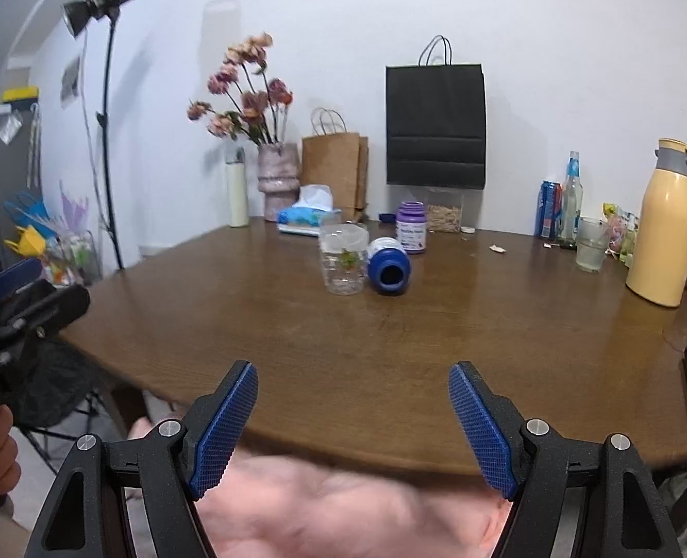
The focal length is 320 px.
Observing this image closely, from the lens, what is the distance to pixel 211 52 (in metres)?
0.892

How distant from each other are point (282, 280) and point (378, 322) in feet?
0.645

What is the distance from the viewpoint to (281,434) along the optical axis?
22.0 cm

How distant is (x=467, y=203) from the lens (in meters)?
0.846

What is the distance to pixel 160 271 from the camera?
55.6 centimetres

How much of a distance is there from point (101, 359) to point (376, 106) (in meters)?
0.886

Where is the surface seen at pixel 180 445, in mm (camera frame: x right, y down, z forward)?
(-43, 44, 67)

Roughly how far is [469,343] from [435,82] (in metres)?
0.640

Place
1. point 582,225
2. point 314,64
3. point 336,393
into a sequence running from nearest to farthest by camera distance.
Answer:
point 336,393, point 582,225, point 314,64

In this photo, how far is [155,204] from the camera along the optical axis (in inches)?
48.39

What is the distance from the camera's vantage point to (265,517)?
0.596ft

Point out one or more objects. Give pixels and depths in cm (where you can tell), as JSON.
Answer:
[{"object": "clear glass", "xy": [342, 264]}, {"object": "flower vase", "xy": [278, 182], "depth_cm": 88.5}, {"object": "brown table", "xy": [409, 341], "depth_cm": 33.9}, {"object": "purple jar", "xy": [411, 227], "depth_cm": 60.3}, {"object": "brown paper bag", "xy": [335, 170], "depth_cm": 85.2}, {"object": "black bag", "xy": [436, 124], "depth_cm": 68.1}]

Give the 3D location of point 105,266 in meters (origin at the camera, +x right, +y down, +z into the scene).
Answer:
(-1.468, -0.079, 1.548)

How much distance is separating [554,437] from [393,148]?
2.564ft

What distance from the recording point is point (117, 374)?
10.95 inches

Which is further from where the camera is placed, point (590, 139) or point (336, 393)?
point (590, 139)

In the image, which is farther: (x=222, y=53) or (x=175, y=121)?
(x=175, y=121)

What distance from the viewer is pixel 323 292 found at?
1.517ft
